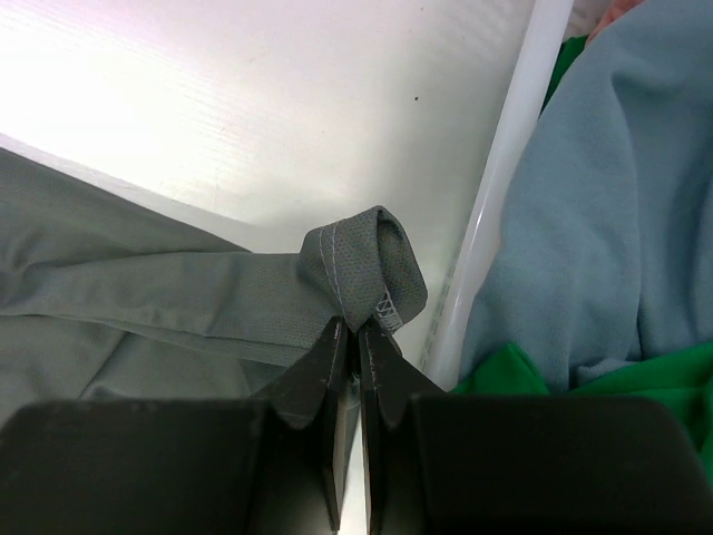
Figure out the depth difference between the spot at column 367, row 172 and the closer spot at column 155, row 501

approximately 224 mm

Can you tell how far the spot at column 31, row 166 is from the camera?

approximately 223 mm

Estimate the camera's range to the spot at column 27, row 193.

approximately 222 mm

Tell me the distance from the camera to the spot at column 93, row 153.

approximately 227 mm

